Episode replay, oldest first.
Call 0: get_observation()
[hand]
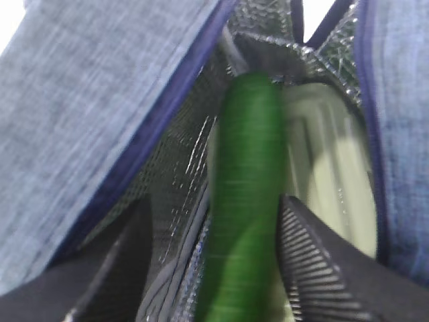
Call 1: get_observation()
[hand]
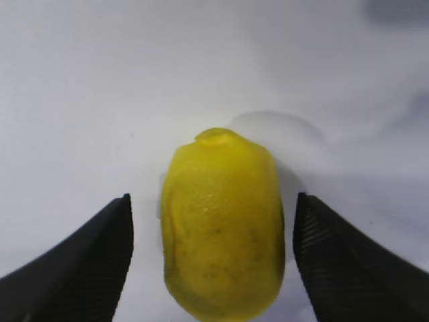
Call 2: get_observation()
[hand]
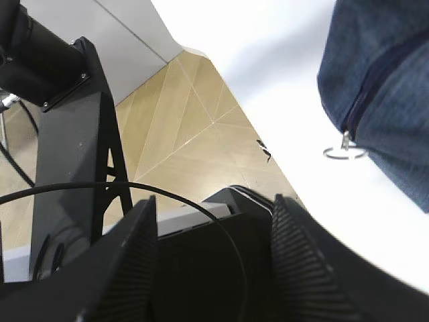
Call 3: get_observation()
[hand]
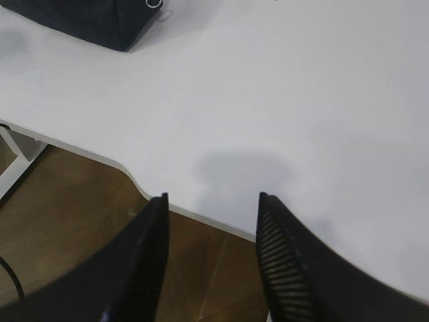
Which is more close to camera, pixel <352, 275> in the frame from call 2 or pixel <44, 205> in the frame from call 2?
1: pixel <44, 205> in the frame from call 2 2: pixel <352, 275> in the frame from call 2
2

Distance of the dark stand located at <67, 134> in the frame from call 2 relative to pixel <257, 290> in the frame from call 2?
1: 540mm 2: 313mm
1

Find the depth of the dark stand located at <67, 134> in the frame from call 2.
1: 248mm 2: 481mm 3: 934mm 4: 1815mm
2

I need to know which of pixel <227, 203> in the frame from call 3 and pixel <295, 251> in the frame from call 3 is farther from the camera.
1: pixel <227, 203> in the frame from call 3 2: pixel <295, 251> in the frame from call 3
1

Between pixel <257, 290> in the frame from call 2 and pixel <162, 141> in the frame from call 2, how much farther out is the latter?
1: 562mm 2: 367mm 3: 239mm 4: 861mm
1

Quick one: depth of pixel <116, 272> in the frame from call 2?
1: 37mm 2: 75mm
2

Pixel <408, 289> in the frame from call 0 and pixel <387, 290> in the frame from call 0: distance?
4mm

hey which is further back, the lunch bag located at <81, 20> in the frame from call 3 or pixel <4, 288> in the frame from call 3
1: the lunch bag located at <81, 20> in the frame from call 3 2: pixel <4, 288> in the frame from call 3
2

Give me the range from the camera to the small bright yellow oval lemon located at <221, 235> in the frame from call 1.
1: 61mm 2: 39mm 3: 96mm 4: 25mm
3

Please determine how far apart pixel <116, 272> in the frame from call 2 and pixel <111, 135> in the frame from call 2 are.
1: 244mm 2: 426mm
2

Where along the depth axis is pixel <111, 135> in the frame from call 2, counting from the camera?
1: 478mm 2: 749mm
1

